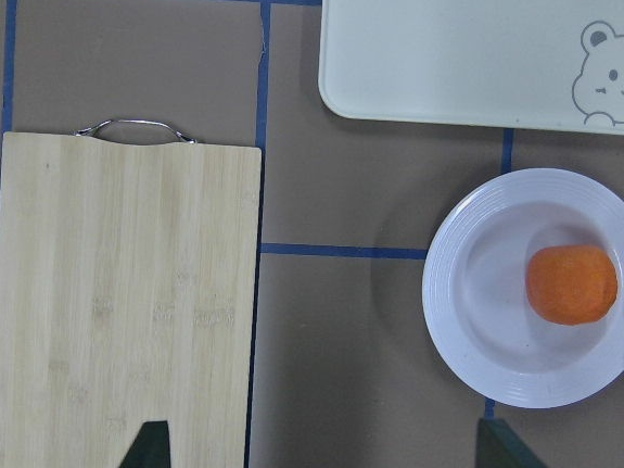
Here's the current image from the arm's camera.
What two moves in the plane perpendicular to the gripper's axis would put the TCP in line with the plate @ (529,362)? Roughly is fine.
Move the gripper 22 centimetres to the right and 8 centimetres down.
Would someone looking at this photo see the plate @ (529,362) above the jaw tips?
Yes.
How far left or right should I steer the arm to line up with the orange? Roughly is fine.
23 centimetres to the right.
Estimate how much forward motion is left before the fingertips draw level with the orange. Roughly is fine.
Estimated 27 centimetres.
